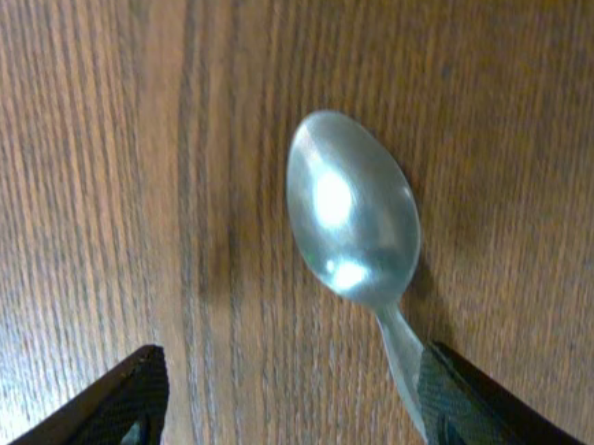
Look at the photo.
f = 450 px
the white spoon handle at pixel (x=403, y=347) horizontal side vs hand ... right
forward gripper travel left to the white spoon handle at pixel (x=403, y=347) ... 2 cm
